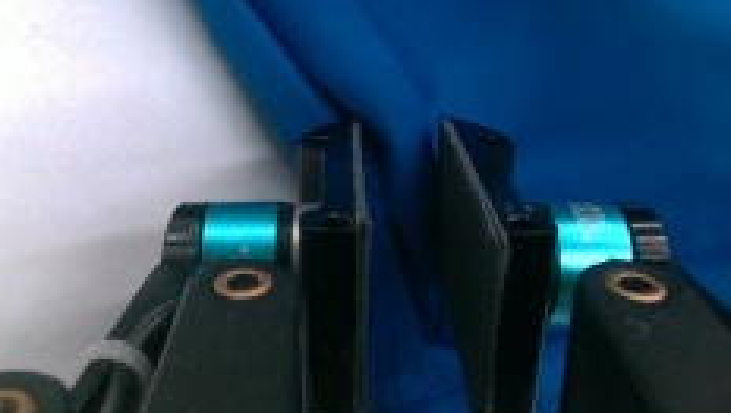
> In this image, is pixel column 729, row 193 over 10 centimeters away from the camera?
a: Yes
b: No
a
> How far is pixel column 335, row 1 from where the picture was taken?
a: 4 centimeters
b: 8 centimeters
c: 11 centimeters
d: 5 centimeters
c
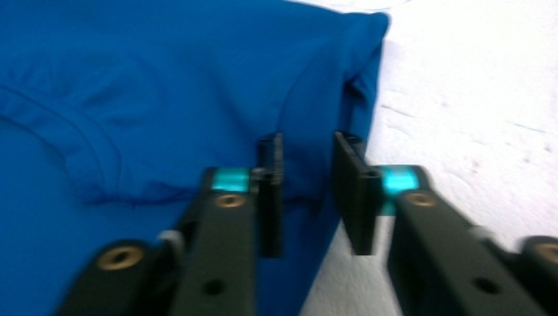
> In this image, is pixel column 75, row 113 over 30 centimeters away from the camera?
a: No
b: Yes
a
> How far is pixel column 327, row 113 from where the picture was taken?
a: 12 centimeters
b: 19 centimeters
a
